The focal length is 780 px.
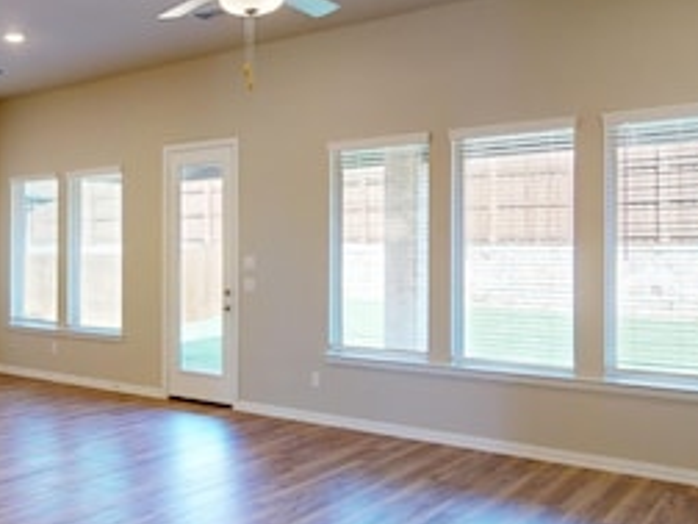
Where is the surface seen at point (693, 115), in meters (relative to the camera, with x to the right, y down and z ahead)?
(2.00, -0.89, 5.16)

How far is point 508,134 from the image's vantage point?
5757mm

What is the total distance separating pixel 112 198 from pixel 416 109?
3524 mm

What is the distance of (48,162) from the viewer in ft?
27.0

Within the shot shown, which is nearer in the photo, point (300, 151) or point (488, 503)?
point (488, 503)

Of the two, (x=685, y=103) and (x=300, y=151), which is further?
(x=300, y=151)

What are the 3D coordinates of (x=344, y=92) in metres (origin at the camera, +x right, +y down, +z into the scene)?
(-0.08, -1.36, 6.38)

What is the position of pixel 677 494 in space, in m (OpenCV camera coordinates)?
(1.83, 1.34, 4.96)

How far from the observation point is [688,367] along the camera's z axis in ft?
17.2

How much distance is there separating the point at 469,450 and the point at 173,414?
99.0 inches

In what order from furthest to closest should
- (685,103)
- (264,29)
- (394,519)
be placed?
(264,29), (685,103), (394,519)

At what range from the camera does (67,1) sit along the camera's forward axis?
211 inches

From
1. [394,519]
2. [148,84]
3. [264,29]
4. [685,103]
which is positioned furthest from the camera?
[148,84]

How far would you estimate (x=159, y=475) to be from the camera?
15.8 ft

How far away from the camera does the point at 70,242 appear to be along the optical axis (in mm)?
8151

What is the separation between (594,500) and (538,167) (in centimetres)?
219

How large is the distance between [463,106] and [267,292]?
2.24 m

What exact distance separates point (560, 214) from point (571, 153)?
410mm

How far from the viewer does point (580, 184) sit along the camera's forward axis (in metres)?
5.51

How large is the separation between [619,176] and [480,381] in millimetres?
1660

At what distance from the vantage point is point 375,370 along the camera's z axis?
6251mm

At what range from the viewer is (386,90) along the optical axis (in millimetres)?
6199
